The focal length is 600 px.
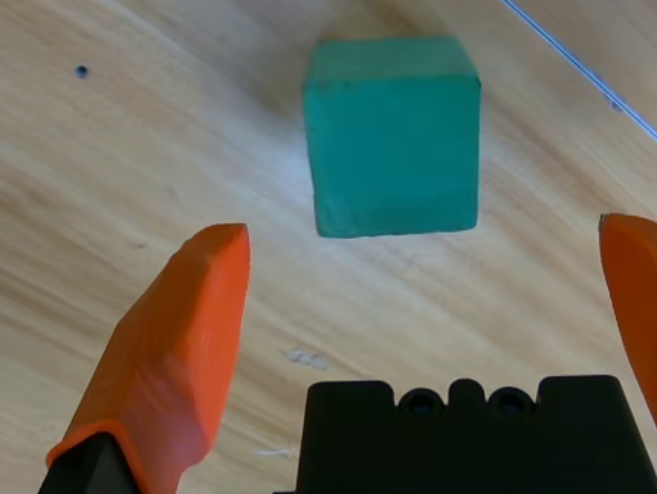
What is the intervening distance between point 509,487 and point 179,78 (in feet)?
0.478

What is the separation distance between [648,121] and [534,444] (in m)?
0.137

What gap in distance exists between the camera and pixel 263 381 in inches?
9.27

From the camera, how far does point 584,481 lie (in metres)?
0.066

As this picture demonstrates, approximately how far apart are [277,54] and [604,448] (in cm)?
13.5

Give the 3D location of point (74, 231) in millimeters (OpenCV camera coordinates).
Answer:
(-83, -5, 205)

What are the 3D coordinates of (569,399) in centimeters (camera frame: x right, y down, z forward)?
(3.1, 2.0, 7.7)

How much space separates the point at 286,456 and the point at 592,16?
20.2cm

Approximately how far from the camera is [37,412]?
0.821ft

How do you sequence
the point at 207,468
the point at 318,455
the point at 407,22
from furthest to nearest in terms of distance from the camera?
the point at 207,468 > the point at 407,22 > the point at 318,455

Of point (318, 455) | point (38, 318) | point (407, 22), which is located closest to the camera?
point (318, 455)

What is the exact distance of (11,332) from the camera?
0.753 feet

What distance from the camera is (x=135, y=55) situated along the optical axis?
172 mm

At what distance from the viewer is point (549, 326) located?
0.214 m

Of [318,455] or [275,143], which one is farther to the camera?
[275,143]

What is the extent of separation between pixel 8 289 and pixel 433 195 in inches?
6.18

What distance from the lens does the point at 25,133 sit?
0.614 ft

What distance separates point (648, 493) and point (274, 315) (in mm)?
163

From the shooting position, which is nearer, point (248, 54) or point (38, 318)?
point (248, 54)

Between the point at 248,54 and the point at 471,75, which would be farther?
the point at 248,54

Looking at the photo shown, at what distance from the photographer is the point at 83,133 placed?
186 mm

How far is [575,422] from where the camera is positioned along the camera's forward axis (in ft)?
0.241

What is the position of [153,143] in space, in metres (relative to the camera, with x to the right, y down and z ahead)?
(-0.053, -0.032, 0.186)
